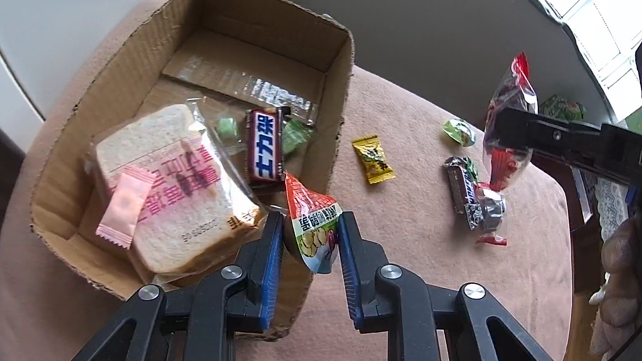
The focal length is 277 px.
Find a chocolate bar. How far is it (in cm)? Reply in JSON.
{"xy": [265, 147], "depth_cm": 20.4}
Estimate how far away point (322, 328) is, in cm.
17.9
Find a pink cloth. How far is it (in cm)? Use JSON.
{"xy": [417, 247], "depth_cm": 24.0}
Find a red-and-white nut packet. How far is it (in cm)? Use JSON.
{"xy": [312, 226], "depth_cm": 10.6}
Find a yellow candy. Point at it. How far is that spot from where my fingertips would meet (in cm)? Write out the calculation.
Where the fingertips would meet: at (310, 220), depth ≈ 13.1 cm
Yellow candy: at (372, 159), depth ≈ 25.6 cm
Forward = object depth - fingertip depth = 25.6 - 13.1 = 12.5 cm
Right of the fingertips ≈ 5.9 cm
Down from the fingertips ≈ -2.5 cm
Straight-line distance = √(forward² + right² + down²) = √(12.5² + 5.9² + (-2.5)²) = 14.0 cm
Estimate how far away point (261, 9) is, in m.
0.244
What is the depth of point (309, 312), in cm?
18.2
